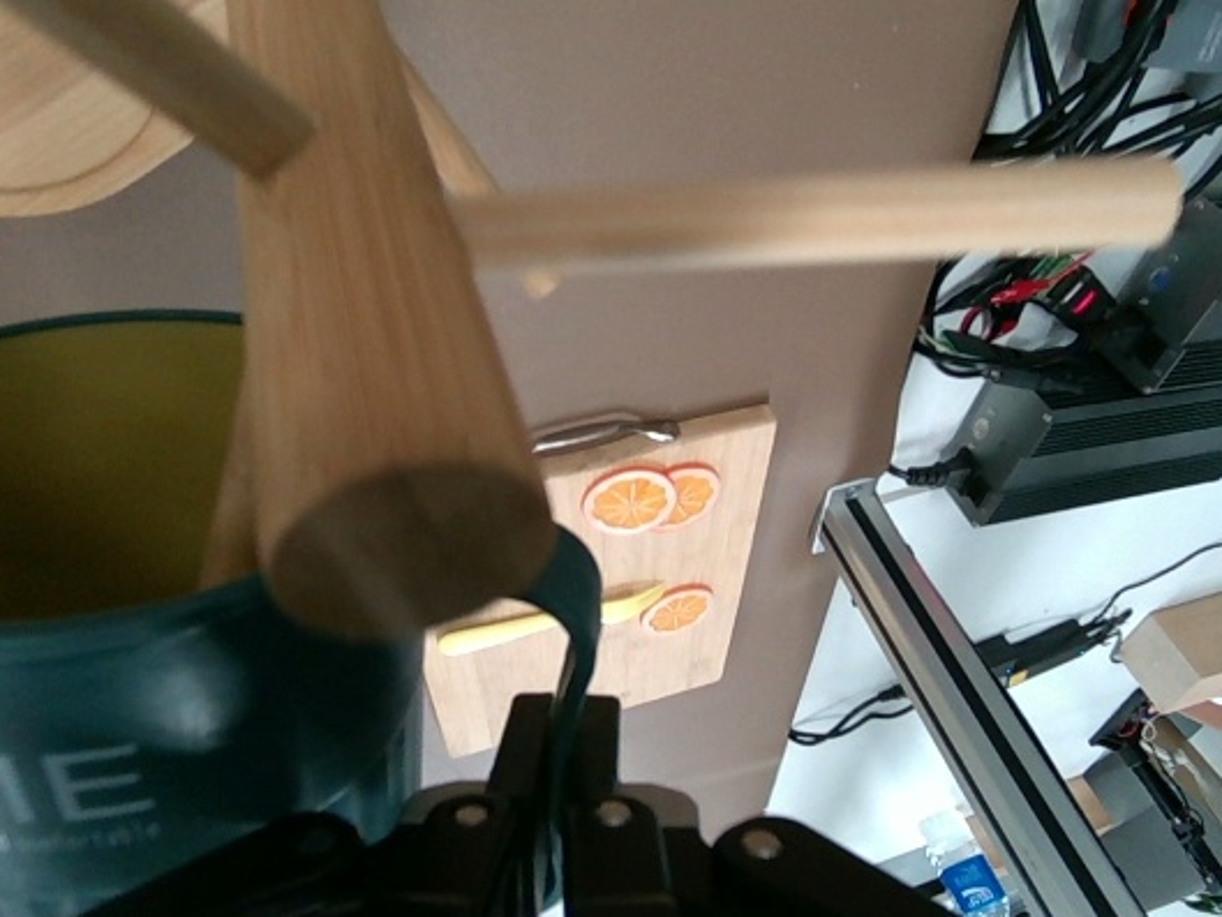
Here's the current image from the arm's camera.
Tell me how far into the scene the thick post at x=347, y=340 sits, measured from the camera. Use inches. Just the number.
3.1
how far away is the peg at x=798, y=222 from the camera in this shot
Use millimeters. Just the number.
96
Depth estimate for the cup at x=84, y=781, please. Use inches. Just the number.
3.8
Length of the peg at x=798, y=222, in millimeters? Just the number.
75
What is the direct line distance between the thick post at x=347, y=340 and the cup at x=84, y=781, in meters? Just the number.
0.060
